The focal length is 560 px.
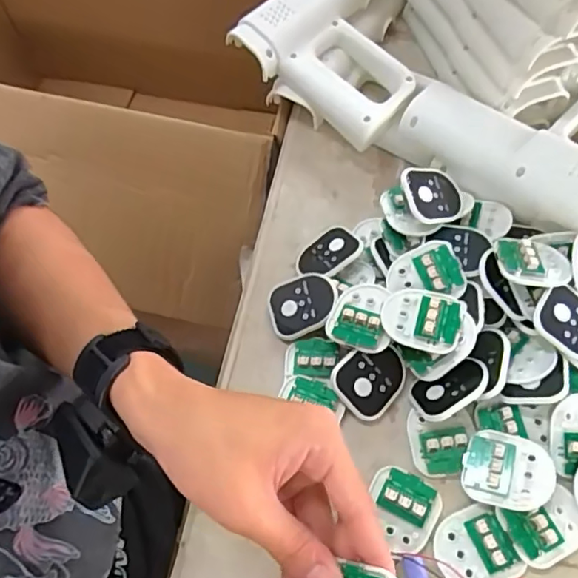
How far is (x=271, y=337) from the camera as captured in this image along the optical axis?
45.3 centimetres

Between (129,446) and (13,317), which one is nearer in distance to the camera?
(129,446)

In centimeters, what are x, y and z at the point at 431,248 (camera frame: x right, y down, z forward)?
(11.2, -3.1, 43.5)

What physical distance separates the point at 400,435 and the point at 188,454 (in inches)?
7.91

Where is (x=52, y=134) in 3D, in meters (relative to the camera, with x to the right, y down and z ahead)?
(-0.245, -0.159, 0.589)

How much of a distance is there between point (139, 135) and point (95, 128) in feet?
0.158

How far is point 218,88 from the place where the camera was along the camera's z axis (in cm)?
111.2

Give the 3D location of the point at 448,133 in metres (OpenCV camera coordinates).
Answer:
(0.139, -0.134, 0.484)

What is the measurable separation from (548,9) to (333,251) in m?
0.246

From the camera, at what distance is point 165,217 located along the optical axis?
60.6 centimetres

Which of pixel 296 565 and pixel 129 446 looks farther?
pixel 129 446

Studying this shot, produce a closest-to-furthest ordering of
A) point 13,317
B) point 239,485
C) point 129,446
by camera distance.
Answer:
point 239,485 < point 129,446 < point 13,317

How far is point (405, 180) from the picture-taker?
1.473 ft

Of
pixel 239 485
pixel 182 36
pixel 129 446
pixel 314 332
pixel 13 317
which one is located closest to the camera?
pixel 239 485

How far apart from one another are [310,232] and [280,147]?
110 millimetres

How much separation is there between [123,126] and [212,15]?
21.56 inches

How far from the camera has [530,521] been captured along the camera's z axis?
360 mm

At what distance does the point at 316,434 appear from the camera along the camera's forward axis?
262 mm

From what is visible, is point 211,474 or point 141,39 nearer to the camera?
point 211,474

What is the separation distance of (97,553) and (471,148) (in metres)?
0.419

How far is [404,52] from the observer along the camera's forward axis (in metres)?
0.597

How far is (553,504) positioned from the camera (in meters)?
0.370

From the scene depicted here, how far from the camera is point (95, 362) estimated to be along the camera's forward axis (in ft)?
1.001
